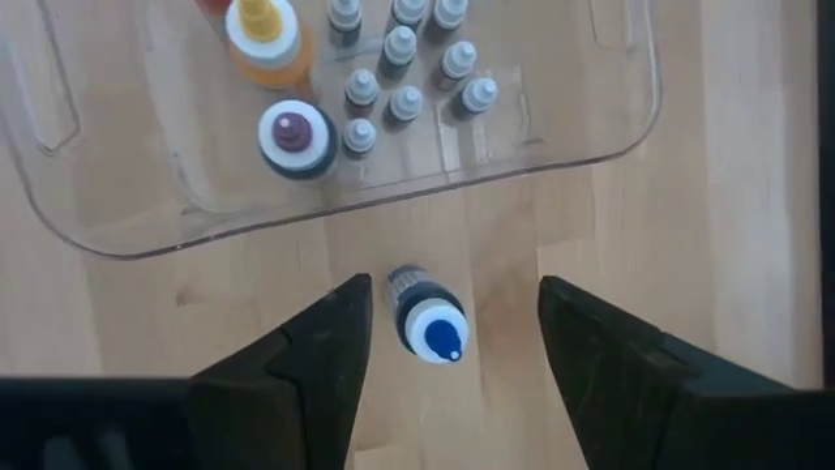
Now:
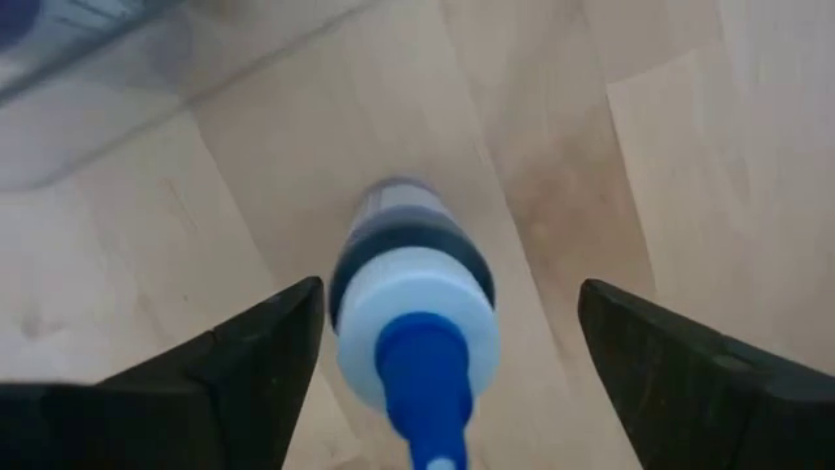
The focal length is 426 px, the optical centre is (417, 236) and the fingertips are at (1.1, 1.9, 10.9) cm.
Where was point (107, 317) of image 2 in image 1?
[230, 303]
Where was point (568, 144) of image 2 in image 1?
[511, 271]
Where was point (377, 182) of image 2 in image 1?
[404, 266]
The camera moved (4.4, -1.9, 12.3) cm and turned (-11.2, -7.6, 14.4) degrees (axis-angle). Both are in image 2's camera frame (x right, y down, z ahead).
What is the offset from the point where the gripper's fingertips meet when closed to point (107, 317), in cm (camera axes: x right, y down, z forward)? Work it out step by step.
Same point in image 1: (230, 303)
Lens distortion: small
Corrected for the turn = (230, 303) rotated by (11.2, 7.6, -14.4) degrees = (307, 253)
Shift in x = 307 - 107 = 200 px
Pixels from centre = 307 - 417 = -110 px
Depth = (focal length * move right - pixels from centre * move ahead) / shift = (426 * 4.4 - (-110) * 12.3) / 200 = (1874.4 - (-1353)) / 200 = 3227.4 / 200 = 16.1 cm
Right of the camera ≈ -11.9 cm
Down from the camera ≈ 3.1 cm
Offset = (right, down, depth) - fingertips = (-11.9, 3.1, 16.1) - (1.1, 1.9, 10.9) = (-13.0, 1.2, 5.2) cm
Is that point where the fingertips would close? no
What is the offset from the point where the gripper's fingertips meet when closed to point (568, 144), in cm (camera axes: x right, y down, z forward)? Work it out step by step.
Same point in image 1: (511, 271)
Lens distortion: small
Corrected for the turn = (511, 271) rotated by (11.2, 7.6, -14.4) degrees = (569, 155)
Shift in y = 155 - 144 = 11 px
Pixels from centre = 155 - 236 = -81 px
Depth = (focal length * move down - pixels from centre * move ahead) / shift = (426 * (-1.9) - (-81) * 12.3) / 11 = (-809.4 - (-996.3)) / 11 = 186.9 / 11 = 17.0 cm
Right of the camera = (x - centre x) * depth / focal length = (568 - 417) * 17.0 / 426 = 6.0 cm
Down from the camera = (y - centre y) * depth / focal length = (144 - 236) * 17.0 / 426 = -3.7 cm
Offset = (right, down, depth) - fingertips = (6.0, -3.7, 17.0) - (1.1, 1.9, 10.9) = (4.9, -5.6, 6.1) cm
Is that point where the fingertips would close? no
